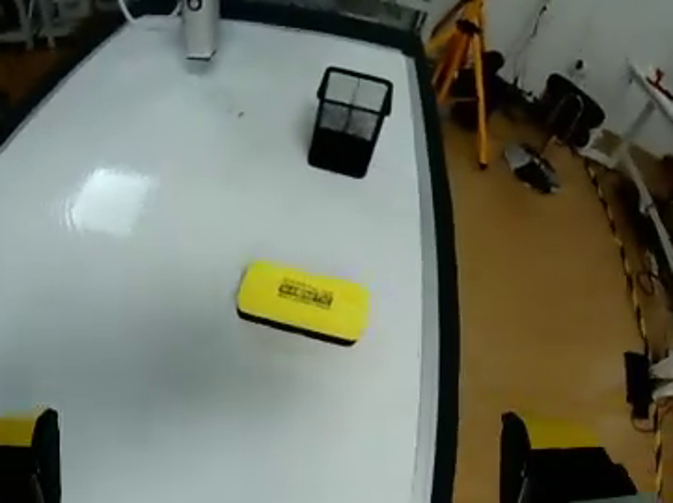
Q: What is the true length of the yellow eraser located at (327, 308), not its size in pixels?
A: Roughly 10.9 cm.
